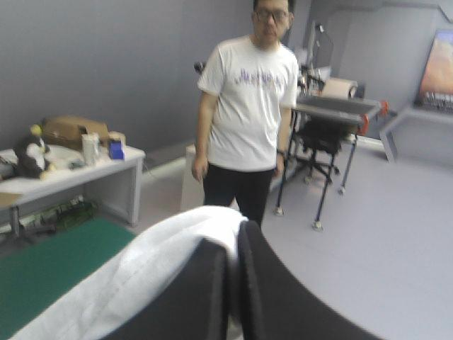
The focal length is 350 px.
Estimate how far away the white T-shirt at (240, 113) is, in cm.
144.6
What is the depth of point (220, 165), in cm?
152.1
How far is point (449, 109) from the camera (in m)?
3.962
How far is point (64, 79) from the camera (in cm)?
222.6
